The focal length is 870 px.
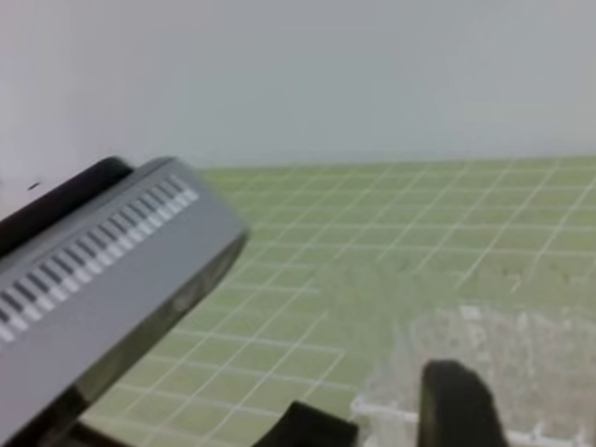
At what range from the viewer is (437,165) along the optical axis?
3.124 feet

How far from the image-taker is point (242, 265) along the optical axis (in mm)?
853

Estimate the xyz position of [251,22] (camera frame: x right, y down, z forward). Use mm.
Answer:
(-54, -232, 1009)

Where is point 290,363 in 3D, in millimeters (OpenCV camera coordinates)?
(-6, 107, 664)

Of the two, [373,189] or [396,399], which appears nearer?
[396,399]

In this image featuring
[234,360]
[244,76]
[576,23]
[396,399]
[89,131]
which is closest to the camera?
[396,399]

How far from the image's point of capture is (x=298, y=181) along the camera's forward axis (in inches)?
40.62

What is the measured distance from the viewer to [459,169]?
3.025 feet

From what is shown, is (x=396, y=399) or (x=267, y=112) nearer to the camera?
(x=396, y=399)

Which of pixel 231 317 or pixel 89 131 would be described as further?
pixel 89 131

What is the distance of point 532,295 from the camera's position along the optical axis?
658 millimetres

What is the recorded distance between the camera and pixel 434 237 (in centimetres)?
79.3

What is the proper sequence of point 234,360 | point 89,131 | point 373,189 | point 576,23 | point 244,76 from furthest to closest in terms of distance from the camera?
point 89,131 → point 244,76 → point 373,189 → point 576,23 → point 234,360

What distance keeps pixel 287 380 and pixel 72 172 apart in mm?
801

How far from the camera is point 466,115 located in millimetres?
923

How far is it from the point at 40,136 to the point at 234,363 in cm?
77.4

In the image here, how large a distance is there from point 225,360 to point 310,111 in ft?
1.383

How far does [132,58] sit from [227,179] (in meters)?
0.207

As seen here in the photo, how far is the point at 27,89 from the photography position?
1291 mm

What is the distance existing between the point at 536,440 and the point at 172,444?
249mm

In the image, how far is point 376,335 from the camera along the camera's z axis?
0.494 metres

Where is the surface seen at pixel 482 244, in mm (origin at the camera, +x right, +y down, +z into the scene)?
(158, 18, 756)

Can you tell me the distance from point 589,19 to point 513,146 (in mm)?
155
